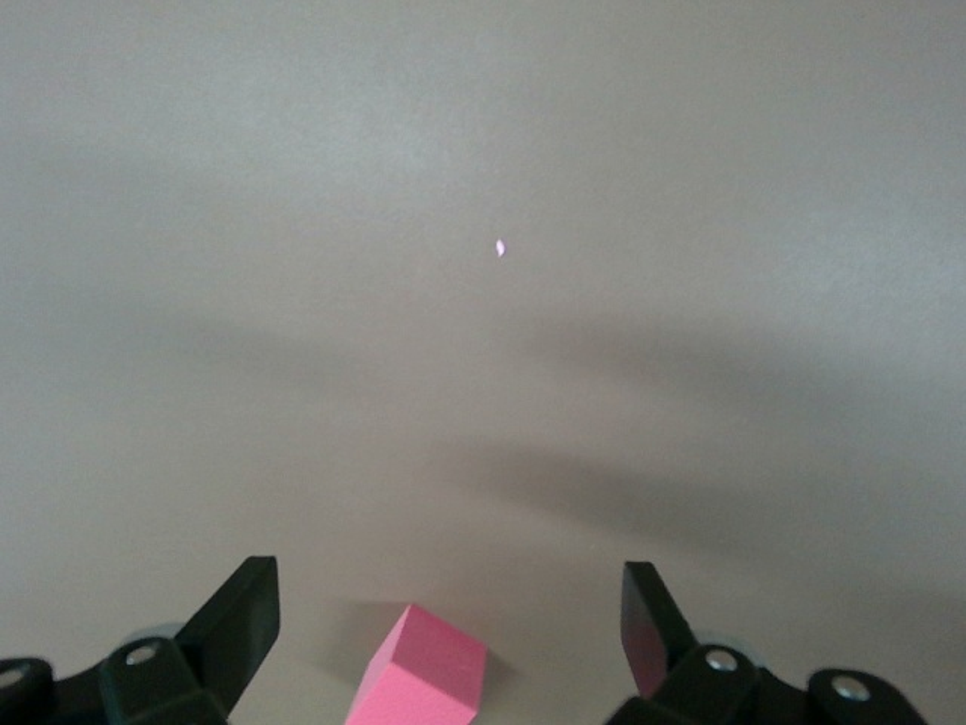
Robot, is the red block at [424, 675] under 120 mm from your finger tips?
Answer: no
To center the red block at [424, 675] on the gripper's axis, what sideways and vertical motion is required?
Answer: left by 27 mm, then down by 135 mm
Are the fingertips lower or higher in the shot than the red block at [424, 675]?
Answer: higher
